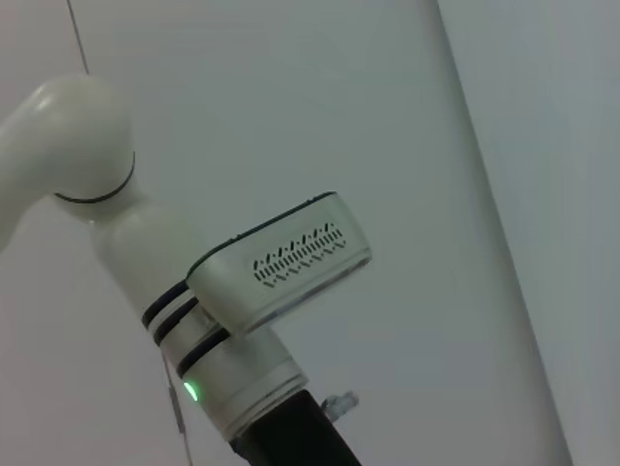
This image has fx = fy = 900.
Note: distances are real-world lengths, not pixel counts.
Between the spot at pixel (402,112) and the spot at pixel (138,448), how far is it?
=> 42.0 cm
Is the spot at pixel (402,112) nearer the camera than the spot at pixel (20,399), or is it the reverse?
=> the spot at pixel (20,399)
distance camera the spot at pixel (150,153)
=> 84.9 cm
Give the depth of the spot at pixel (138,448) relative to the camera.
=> 82.5 cm
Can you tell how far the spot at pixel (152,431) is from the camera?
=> 82.9 cm
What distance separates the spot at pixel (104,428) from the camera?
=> 81.7 cm
